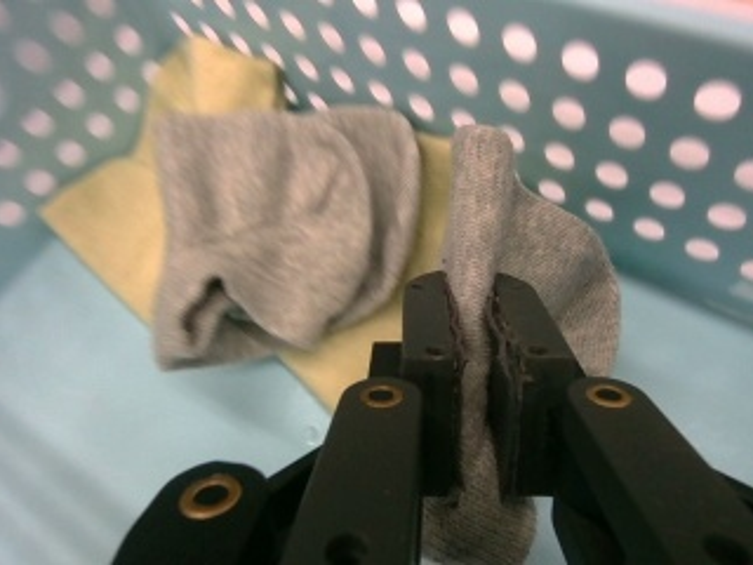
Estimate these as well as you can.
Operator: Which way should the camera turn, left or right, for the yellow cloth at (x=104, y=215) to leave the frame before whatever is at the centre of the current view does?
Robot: right
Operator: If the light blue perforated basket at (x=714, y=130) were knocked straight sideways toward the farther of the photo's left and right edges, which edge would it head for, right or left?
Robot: left
